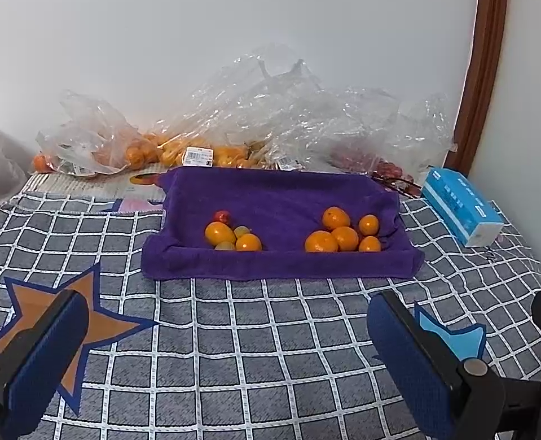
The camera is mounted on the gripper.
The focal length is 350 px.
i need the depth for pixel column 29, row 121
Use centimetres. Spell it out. fifty-eight centimetres
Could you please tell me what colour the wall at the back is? The wall at the back is white.
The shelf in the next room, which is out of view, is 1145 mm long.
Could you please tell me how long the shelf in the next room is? The shelf in the next room is 1145 mm long.
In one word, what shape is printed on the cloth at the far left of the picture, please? Star
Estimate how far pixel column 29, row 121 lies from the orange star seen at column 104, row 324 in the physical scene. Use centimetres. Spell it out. fifty-three centimetres
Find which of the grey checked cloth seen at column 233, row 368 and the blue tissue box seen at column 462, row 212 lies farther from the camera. the blue tissue box
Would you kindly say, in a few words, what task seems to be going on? Sorting fruit into groups
